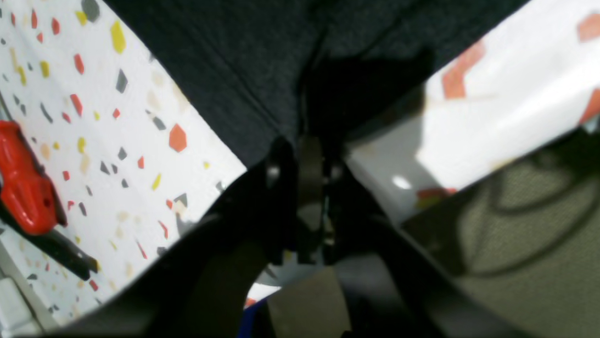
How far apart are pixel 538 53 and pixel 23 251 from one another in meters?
0.40

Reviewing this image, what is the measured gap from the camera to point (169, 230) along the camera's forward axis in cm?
17.0

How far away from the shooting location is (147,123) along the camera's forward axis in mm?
156

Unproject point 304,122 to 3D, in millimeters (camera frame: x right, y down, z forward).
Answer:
(2, -18, 114)

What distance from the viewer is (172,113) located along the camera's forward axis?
14.5 cm

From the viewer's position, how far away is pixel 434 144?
3.73 inches

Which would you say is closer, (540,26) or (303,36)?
(540,26)

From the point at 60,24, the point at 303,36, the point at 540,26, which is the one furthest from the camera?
the point at 60,24

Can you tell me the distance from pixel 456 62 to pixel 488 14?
0.01m

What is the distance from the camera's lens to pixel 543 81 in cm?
7.7

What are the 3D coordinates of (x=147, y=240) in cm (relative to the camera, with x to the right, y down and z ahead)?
(-9.4, 4.5, 18.4)

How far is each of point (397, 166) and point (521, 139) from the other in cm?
3.5

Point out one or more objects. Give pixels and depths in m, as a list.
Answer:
- red screwdriver (22, 177): 0.211 m
- dark fabric (231, 49): 0.121 m

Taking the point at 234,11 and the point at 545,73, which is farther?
the point at 234,11

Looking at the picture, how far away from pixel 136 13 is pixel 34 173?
6.35 inches

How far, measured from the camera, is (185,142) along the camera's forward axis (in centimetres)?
14.6

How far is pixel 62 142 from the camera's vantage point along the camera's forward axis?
0.21m

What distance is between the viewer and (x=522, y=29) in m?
0.08
